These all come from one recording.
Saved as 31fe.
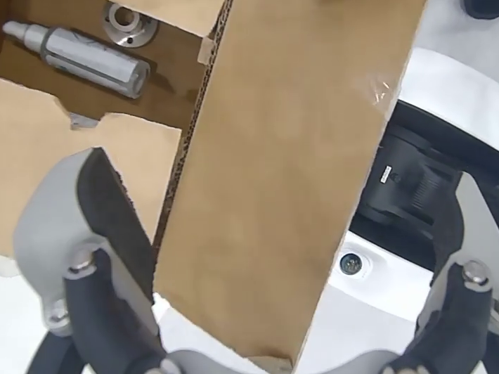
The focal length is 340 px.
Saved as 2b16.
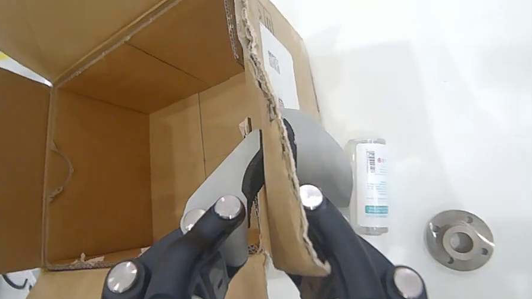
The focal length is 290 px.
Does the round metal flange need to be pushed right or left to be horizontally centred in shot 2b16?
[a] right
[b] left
b
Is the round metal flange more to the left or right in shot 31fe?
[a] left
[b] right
a
